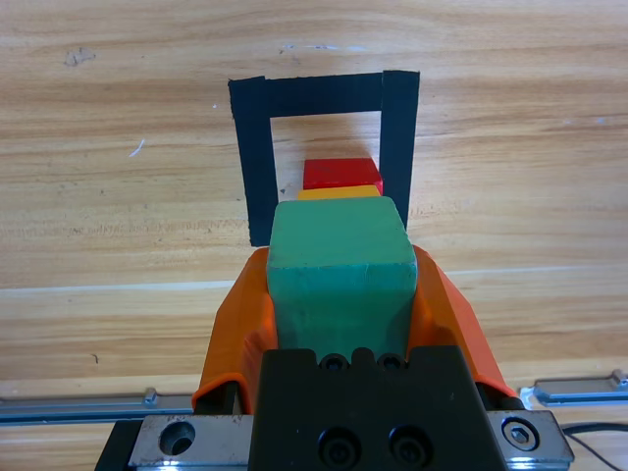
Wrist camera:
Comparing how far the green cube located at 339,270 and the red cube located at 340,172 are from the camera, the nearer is the green cube.
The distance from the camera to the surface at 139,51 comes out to 19.8 centimeters.
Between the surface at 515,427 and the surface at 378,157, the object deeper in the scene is the surface at 378,157.
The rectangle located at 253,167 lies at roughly 23.0 centimeters from the camera.
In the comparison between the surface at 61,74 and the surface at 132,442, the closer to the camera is the surface at 132,442.
